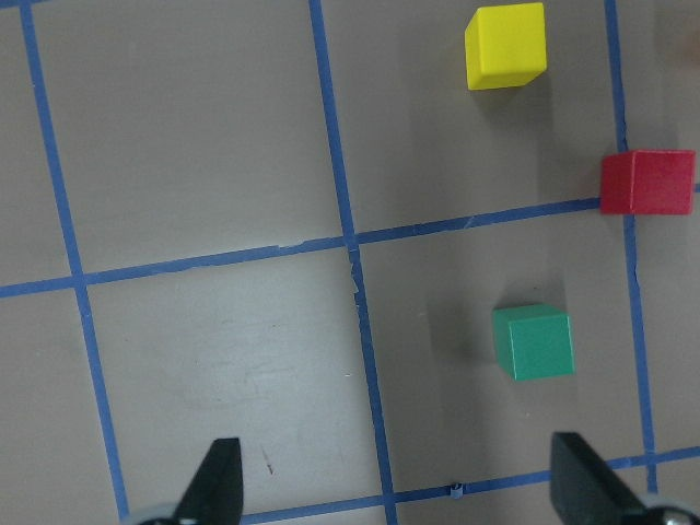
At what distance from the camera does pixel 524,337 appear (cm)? Pixel 524,337 sits about 39.8 centimetres away.
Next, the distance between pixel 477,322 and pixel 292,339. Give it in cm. Looks like 16.3 centimetres.
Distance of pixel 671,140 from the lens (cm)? Roughly 43.4 centimetres.
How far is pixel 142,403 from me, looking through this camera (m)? Depth: 0.451 metres.
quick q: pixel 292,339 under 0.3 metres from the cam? No.
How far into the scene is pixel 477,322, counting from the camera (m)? Somewhere near 0.447 metres.
